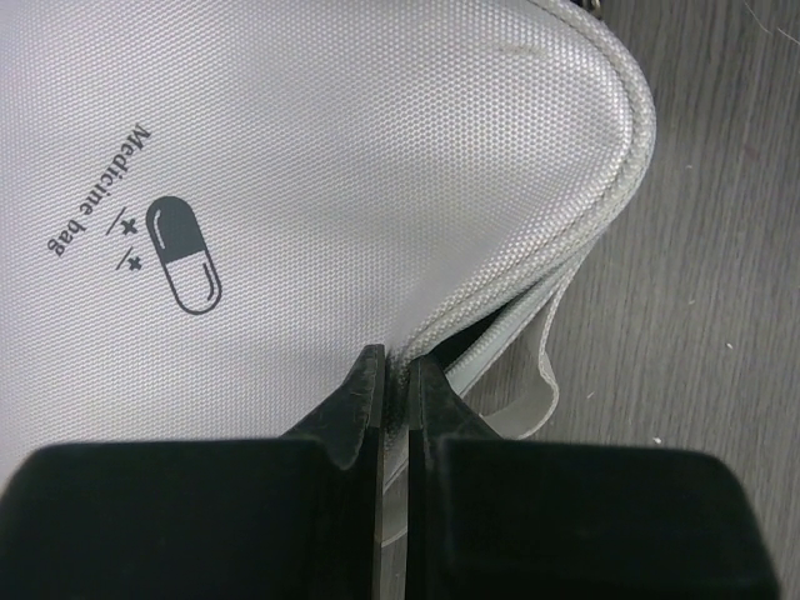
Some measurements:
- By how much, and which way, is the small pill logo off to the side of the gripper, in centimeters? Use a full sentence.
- For the fingers to line up with the small pill logo, the hand should shift 7.4 cm left.
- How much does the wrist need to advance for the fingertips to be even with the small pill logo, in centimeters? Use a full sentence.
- The forward distance from the fingertips along the gripper's axis to the small pill logo is 4.1 cm.
